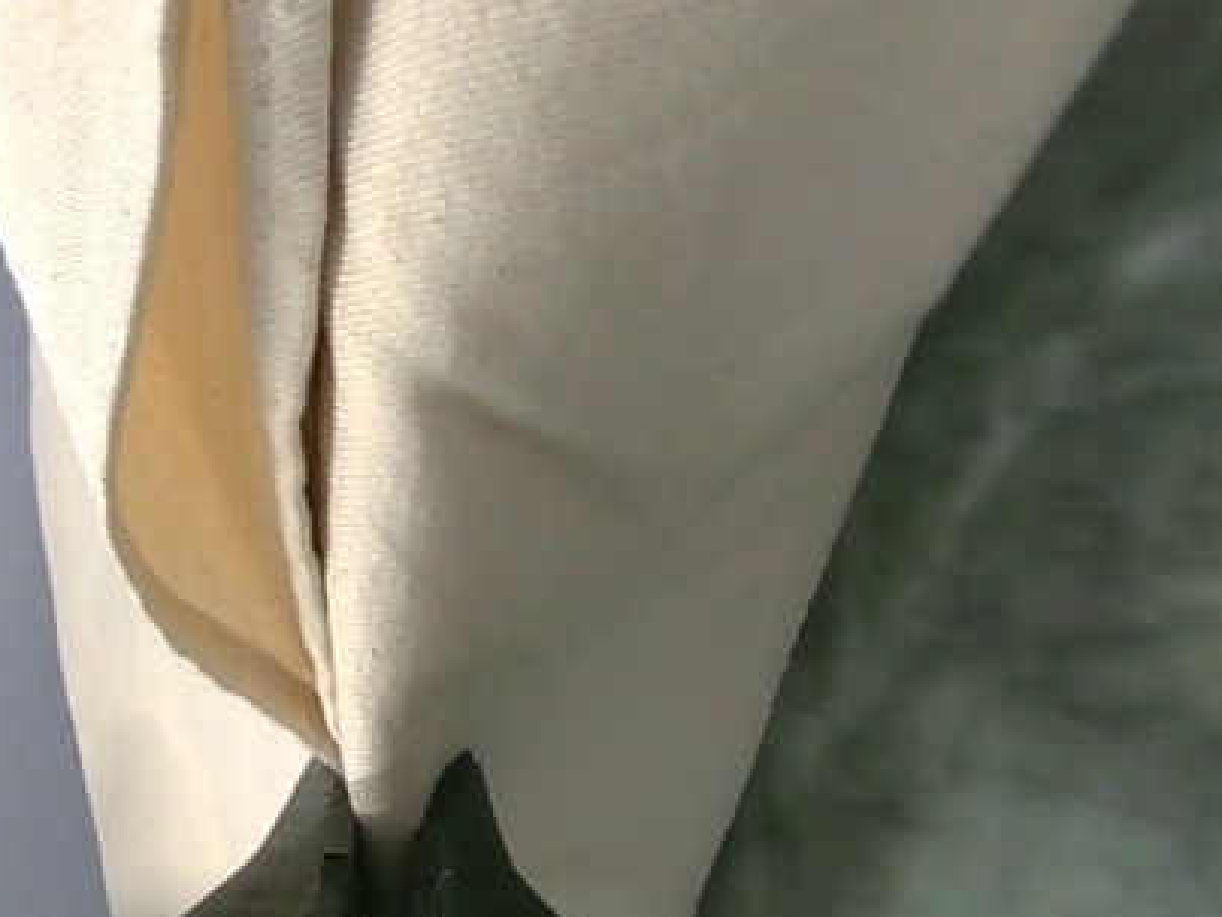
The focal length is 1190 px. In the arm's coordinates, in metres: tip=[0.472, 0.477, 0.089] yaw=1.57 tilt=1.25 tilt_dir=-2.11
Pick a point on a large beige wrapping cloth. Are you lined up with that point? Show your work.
Large beige wrapping cloth: pixel (476, 270)
Where the gripper would land if lowered straight down: (637, 748)
Offset right in the picture ~ 0.031 m (measured parallel to the ground, though from here the point appears left of the landing spot)
Offset up in the picture ~ 0.064 m
Picture right, in the arm's axes = (cos(yaw), sin(yaw)) = (cos(1.57), sin(1.57)) = (0.001, 1.000)
Picture up, in the arm's axes = (-sin(yaw), cos(yaw)) = (-1.000, 0.001)
Move = offset right * picture right + offset up * picture up = 0.031 * (0.001, 1.000) + 0.064 * (-1.000, 0.001) = (-0.064, 0.031) m
Goal = tip + move = (0.472, 0.477) + (-0.064, 0.031) = (0.408, 0.508) m
Distance to move = sqrt((-0.064)**2 + 0.031**2) = 0.071 m
Lined up (within 0.02 m)? 0.071 >= 0.02, so no
